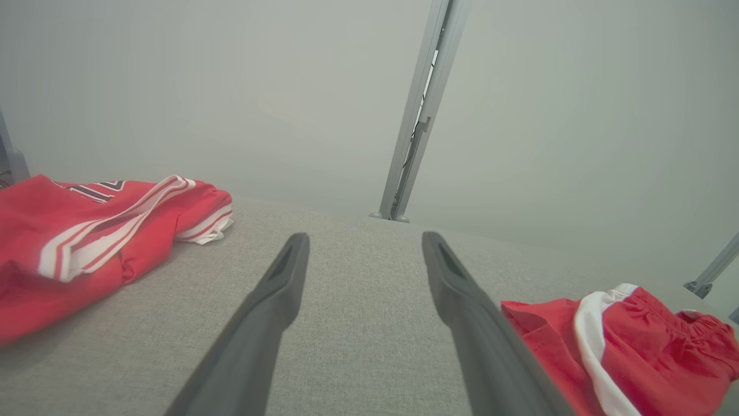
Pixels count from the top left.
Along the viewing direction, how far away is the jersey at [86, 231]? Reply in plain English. The picture puts the jersey at [86, 231] at a depth of 23.2 centimeters.
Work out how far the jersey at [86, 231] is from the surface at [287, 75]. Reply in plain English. The vector from the jersey at [86, 231] to the surface at [287, 75] has a length of 48.0 centimeters.
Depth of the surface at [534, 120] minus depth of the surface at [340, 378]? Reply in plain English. Along the viewing axis, the surface at [534, 120] lies beyond the surface at [340, 378] by 44.4 centimeters.
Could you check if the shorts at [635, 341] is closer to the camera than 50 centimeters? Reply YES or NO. YES
